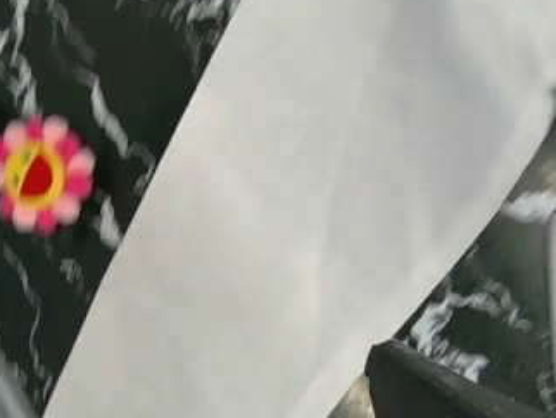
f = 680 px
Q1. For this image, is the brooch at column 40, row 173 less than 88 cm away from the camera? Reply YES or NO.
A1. YES

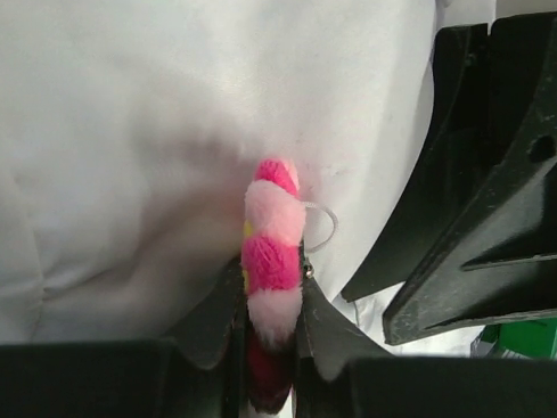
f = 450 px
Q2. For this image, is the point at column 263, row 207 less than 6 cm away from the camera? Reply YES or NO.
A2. NO

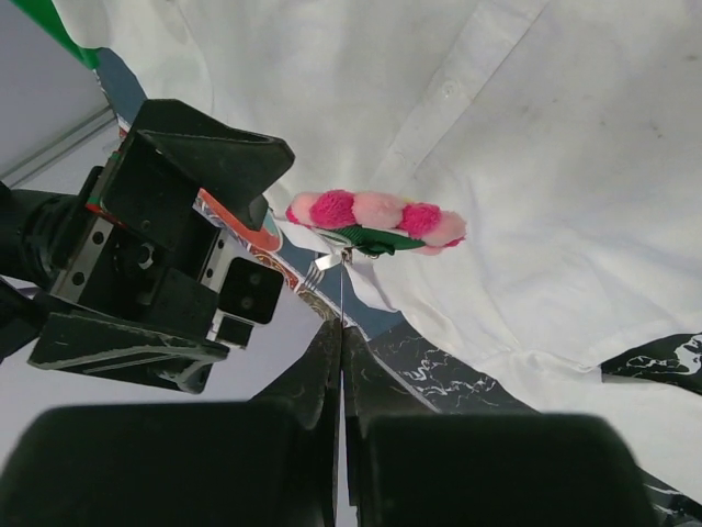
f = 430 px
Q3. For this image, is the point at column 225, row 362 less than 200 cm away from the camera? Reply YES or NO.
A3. YES

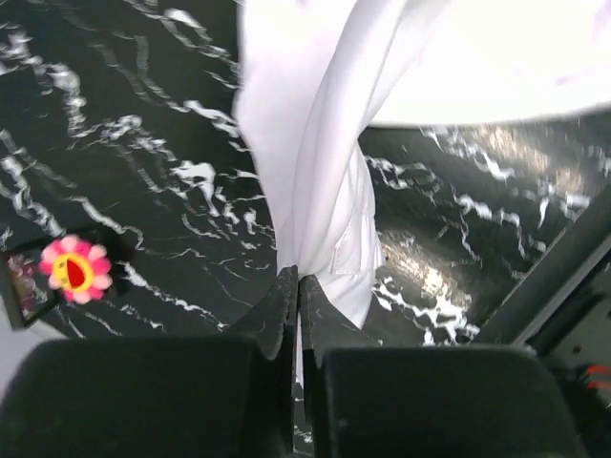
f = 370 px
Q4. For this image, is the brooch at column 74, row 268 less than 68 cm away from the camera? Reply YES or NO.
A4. YES

